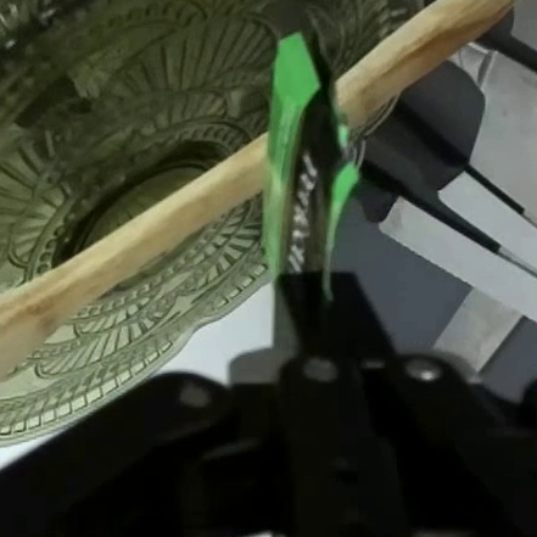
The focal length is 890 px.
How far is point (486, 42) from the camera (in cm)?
47.6
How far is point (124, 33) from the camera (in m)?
0.206
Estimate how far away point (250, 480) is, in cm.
12.4
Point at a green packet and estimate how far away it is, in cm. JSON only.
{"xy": [314, 175], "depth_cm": 15.3}
